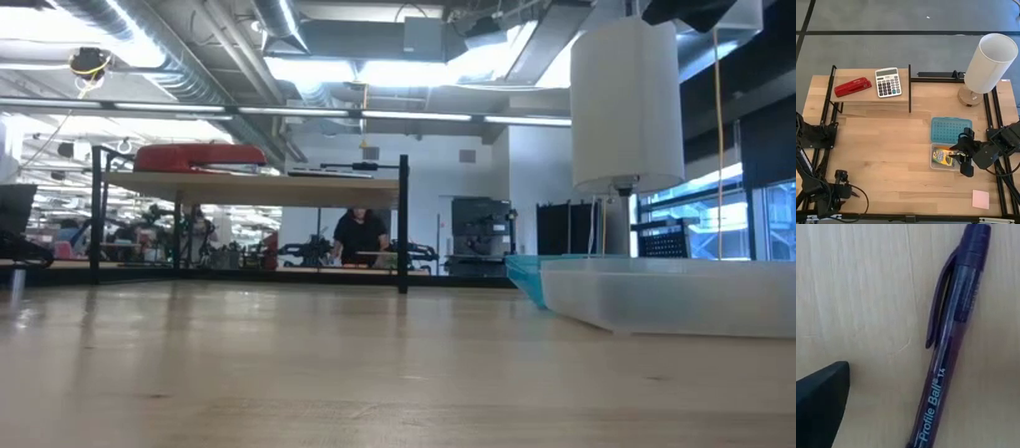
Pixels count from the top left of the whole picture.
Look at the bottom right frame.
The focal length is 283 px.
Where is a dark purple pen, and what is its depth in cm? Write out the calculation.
Location: (948, 334)
Edges: (928, 330), (961, 339)
Apparent size = sqrt((961 - 928)^2 + (339 - 330)^2) = 34 px
True size: about 1.2 cm
Depth = focal length * true size / apparent size = 283 * 1.2 / 34 = 10.0 cm
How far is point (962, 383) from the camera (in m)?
0.11
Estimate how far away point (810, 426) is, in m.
0.08
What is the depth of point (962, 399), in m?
0.11
